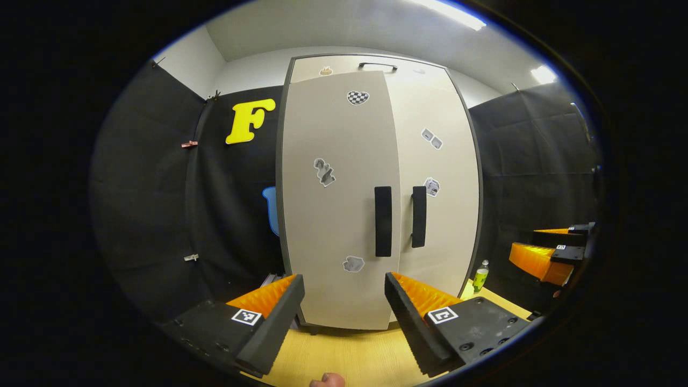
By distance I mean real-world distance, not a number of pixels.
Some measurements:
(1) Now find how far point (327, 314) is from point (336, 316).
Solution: 2.9 cm
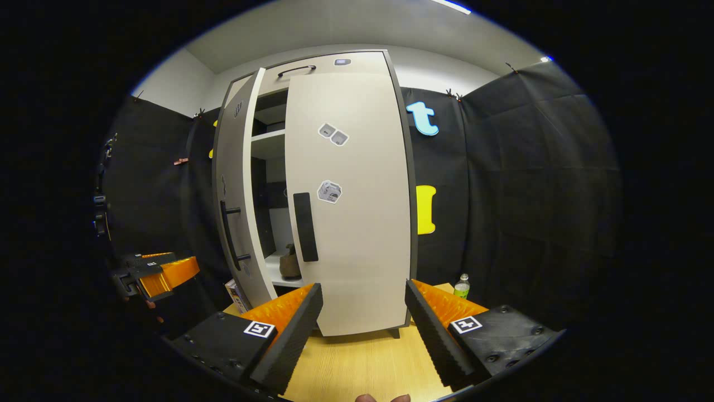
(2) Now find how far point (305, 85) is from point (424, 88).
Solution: 119.9 cm
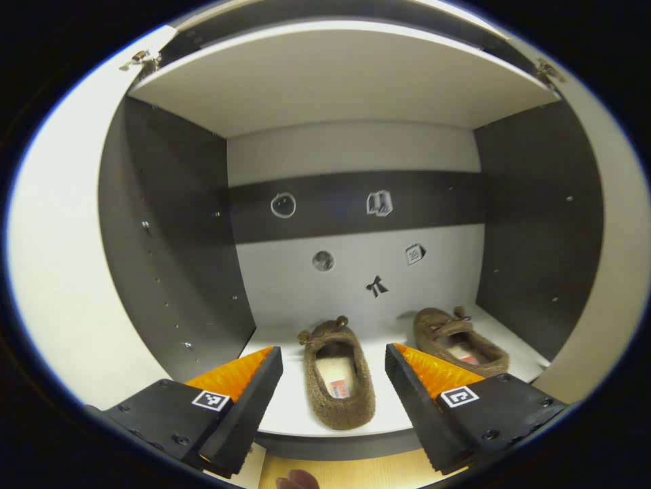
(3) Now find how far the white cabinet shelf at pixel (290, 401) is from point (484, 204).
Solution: 51.7 cm
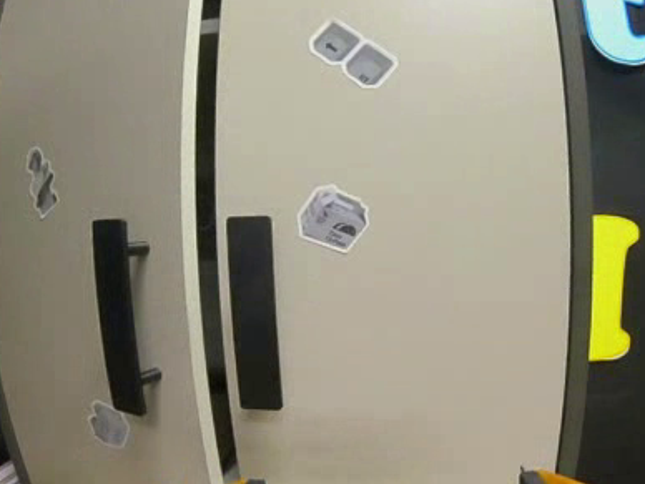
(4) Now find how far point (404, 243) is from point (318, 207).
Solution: 6.7 cm
